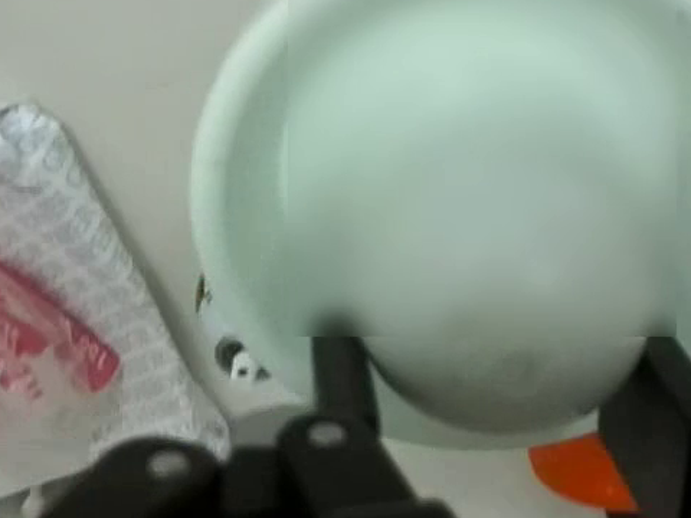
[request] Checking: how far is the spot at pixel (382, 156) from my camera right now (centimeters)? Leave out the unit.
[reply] 16
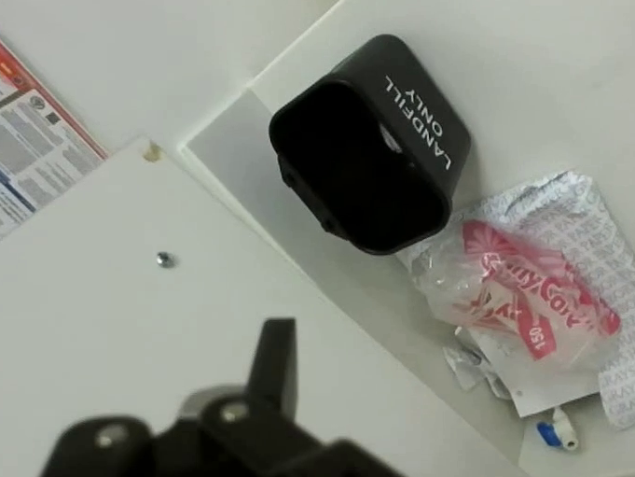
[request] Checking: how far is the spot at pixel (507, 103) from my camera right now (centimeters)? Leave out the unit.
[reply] 75
